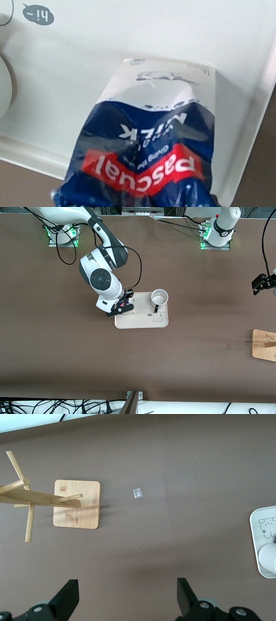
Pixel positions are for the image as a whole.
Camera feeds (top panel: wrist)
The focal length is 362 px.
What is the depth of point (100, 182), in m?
0.126
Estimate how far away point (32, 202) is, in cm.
36.0
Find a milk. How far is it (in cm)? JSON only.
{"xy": [143, 166], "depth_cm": 14.0}
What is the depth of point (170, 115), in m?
0.159
